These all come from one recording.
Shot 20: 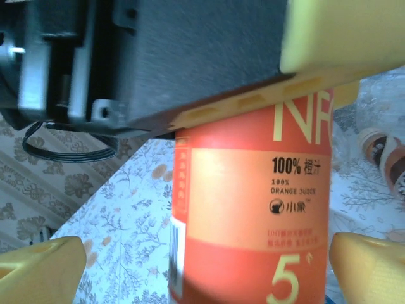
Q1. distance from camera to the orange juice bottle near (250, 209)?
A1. About 6.8 cm from the camera.

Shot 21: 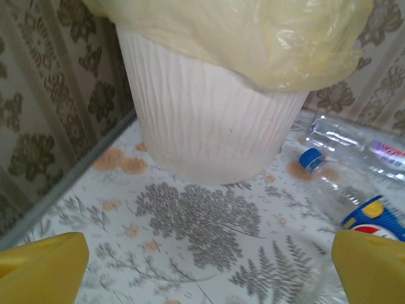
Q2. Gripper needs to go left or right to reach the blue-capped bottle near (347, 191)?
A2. That's right.

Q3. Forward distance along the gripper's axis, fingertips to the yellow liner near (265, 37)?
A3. That'd be 11.0 cm.

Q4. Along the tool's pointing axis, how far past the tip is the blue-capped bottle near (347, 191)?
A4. 21.6 cm.

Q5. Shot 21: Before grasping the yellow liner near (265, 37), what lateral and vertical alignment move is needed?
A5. Approximately 3.8 cm right and 6.9 cm up.

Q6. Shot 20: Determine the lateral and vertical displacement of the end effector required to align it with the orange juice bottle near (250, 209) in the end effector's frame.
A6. The offset is 1.1 cm right and 2.8 cm up.

